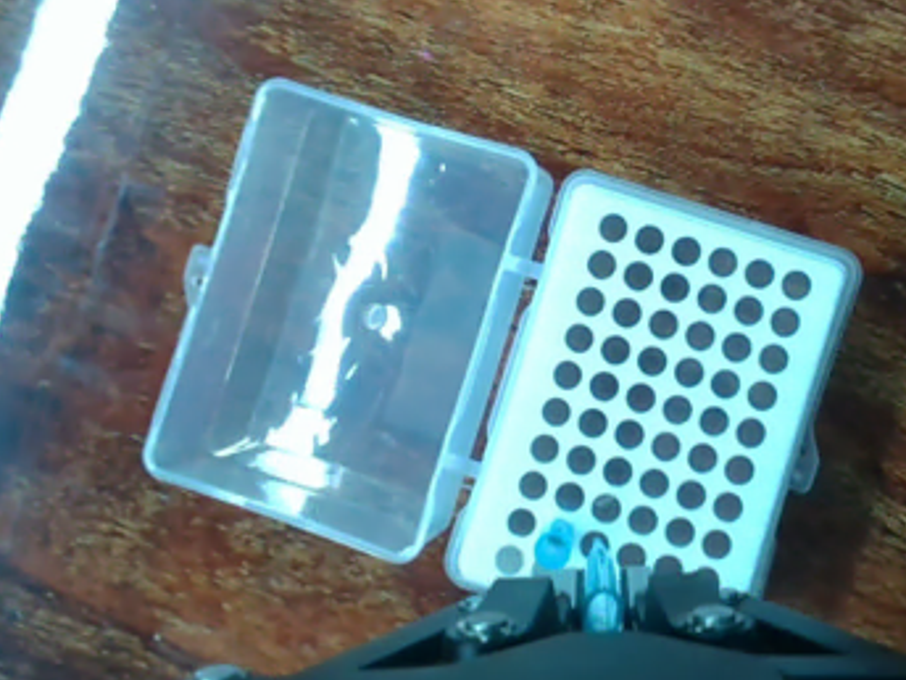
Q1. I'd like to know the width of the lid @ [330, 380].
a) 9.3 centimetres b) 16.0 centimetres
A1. a) 9.3 centimetres

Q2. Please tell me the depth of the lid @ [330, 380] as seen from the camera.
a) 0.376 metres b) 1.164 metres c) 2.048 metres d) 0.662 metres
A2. a) 0.376 metres

